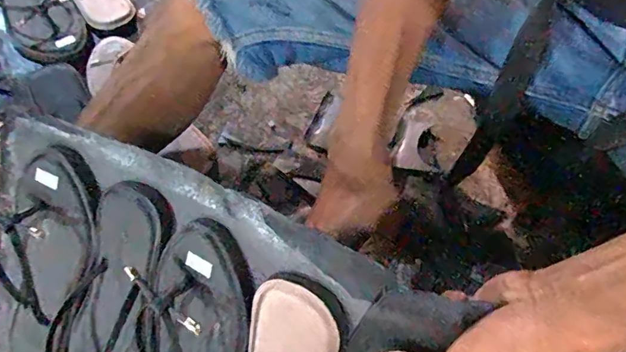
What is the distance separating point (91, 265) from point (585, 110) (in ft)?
1.448

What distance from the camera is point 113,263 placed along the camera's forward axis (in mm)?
386

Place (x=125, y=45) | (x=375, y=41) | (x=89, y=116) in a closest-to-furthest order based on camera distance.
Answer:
1. (x=375, y=41)
2. (x=89, y=116)
3. (x=125, y=45)

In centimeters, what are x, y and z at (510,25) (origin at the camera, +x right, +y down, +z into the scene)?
(17.7, -13.5, 41.7)

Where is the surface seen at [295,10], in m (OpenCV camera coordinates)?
(-0.017, -0.161, 0.444)

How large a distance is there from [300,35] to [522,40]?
20.1cm

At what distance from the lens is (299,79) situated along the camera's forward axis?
0.665 meters

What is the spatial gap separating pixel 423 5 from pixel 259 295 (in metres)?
0.254

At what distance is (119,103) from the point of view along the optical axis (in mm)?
478

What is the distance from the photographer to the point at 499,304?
27.9 cm

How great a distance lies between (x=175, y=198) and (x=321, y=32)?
0.700 ft

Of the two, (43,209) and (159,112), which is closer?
(43,209)

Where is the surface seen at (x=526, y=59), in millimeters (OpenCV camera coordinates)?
(186, -102, 407)

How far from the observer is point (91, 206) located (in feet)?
1.293

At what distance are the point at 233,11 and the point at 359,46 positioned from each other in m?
0.145

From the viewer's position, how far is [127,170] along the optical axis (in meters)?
0.376

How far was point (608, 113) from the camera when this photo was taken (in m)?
0.374

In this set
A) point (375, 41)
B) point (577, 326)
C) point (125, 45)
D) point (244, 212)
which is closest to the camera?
point (577, 326)

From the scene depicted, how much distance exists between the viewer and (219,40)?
460 mm

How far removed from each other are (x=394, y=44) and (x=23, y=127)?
33.2cm

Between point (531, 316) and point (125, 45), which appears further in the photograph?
point (125, 45)

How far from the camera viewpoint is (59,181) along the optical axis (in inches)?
15.47

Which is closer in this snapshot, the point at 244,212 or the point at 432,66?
the point at 244,212
